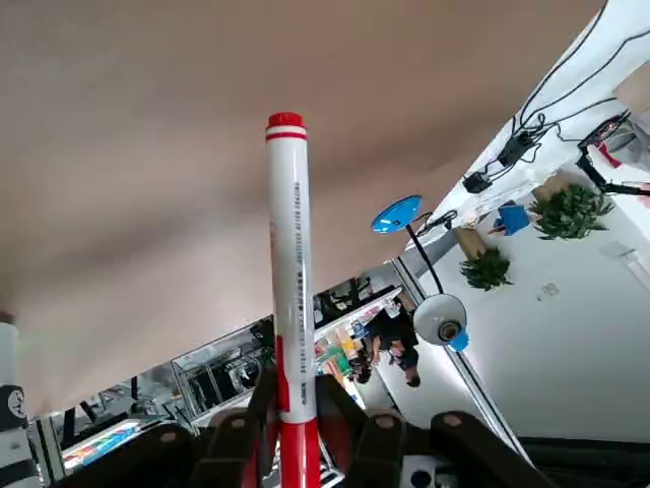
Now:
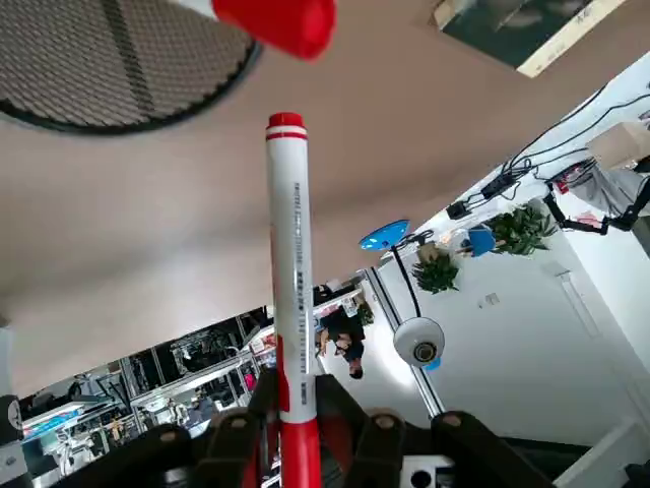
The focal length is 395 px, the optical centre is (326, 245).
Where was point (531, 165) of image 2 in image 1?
[547, 121]
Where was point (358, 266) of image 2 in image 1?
[382, 257]
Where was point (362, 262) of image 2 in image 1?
[383, 251]
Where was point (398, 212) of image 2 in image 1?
[405, 187]
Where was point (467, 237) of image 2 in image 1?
[499, 216]
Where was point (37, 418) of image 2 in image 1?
[97, 435]
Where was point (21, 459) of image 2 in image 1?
[26, 446]
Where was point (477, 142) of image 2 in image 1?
[465, 91]
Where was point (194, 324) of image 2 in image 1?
[219, 327]
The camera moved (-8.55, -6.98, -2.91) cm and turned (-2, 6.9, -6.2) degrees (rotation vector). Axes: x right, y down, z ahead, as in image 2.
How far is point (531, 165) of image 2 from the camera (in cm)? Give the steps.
Same point in image 1: (547, 121)
Lens distortion: small
Corrected for the turn = (547, 121) rotated by (2, -6.9, 6.2) degrees = (502, 135)
Shift in y = 135 - 165 = -30 px
Pixels from centre = 135 - 245 = -110 px
Depth = (focal length · move down - pixels from centre · move ahead) / shift = (395 · (-6.98) - (-110) · (-2.91)) / (-30) = (-2757.1 - 320.1) / (-30) = -3077.2 / (-30) = 102.6 cm
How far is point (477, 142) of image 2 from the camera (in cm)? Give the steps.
Same point in image 1: (465, 91)
Lens distortion: small
Corrected for the turn = (465, 91) rotated by (2, -6.9, 6.2) degrees = (431, 94)
Shift in y = 94 - 142 = -48 px
Pixels from centre = 94 - 245 = -151 px
Depth = (focal length · move down - pixels from centre · move ahead) / shift = (395 · (-6.98) - (-151) · (-2.91)) / (-48) = (-2757.1 - 439.41) / (-48) = -3196.51 / (-48) = 66.6 cm
